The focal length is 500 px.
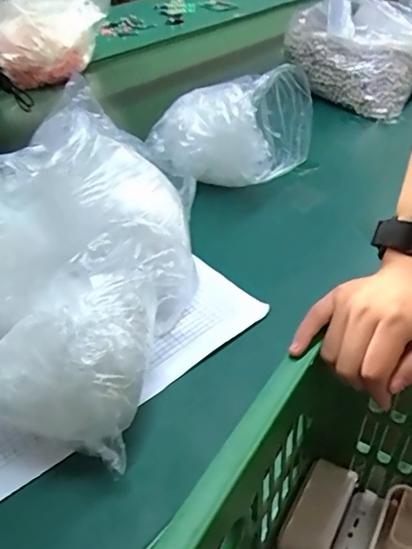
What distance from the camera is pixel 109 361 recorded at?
0.343 m

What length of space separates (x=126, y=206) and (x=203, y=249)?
0.241 meters

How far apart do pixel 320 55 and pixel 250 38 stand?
64.3 cm

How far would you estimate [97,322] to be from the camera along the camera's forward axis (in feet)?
1.135

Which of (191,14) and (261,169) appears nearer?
(261,169)

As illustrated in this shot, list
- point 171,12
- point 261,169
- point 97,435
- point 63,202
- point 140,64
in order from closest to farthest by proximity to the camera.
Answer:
point 97,435 → point 63,202 → point 261,169 → point 140,64 → point 171,12

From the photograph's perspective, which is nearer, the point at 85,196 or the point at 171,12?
the point at 85,196

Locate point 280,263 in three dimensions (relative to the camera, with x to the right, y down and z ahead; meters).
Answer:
(0.111, -0.016, 0.732)

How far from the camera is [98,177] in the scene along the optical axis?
16.23 inches

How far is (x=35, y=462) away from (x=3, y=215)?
0.621 ft

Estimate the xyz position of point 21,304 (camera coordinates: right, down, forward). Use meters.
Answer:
(-0.152, 0.024, 0.416)

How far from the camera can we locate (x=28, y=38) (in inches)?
39.49

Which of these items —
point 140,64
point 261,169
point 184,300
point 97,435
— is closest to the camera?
point 97,435

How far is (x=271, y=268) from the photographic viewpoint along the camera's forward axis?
0.727m

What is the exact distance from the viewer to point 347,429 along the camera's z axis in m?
0.478

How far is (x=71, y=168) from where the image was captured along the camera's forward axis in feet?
1.267

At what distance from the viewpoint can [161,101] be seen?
1.055 meters

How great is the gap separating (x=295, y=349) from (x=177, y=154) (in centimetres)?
37.7

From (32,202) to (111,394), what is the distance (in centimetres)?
15.8

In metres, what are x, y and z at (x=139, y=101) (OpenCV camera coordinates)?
(-0.133, -0.348, 1.001)

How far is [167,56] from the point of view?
125.1cm

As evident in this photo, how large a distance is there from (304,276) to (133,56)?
756 millimetres

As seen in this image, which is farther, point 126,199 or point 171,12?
point 171,12
